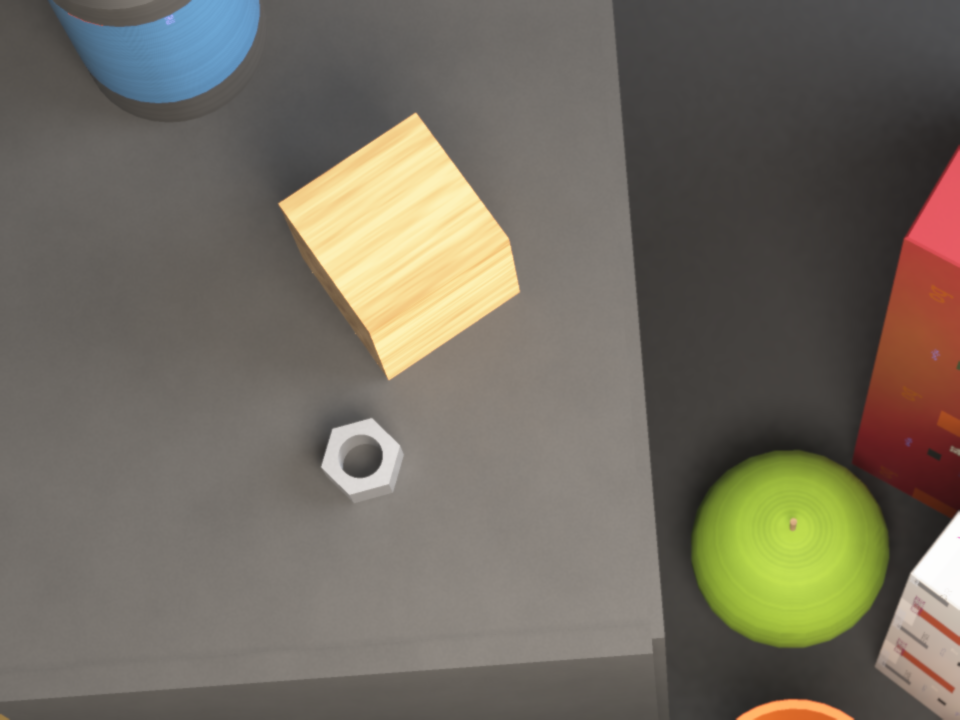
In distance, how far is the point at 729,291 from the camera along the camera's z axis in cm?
105.6

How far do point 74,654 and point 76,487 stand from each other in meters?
0.047

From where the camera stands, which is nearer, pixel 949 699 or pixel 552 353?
pixel 552 353

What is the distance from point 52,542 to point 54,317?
6.6 cm

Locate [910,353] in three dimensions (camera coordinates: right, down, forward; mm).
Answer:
(146, -2, 866)

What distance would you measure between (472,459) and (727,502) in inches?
11.06

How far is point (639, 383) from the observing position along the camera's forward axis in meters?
0.708

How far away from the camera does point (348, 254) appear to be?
0.679m

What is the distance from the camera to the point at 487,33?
74.2 cm

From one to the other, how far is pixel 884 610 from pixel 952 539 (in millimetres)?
177

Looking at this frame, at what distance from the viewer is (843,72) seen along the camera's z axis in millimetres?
1081

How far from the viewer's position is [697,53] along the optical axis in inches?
42.85

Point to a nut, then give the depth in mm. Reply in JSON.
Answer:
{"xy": [356, 438], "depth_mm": 703}

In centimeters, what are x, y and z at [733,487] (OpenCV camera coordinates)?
(9.6, 4.8, 97.1)

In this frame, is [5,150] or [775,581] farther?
[775,581]

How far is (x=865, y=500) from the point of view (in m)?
0.969

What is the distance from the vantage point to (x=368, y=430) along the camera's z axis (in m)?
0.700

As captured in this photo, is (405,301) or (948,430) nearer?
(405,301)
